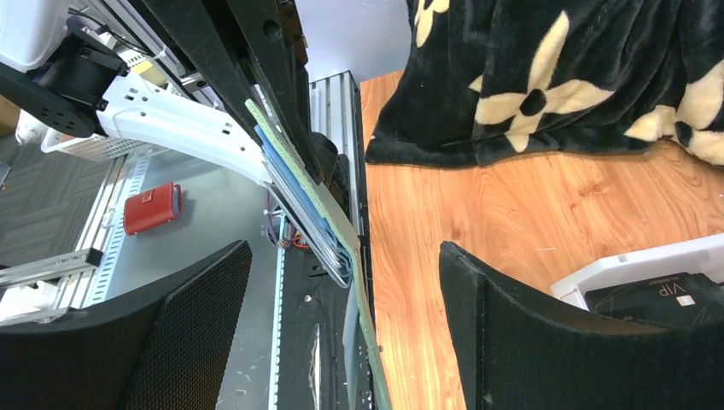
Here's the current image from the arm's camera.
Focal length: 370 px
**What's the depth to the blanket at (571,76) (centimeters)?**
39.1 cm.

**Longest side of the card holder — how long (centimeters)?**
11.0 cm.

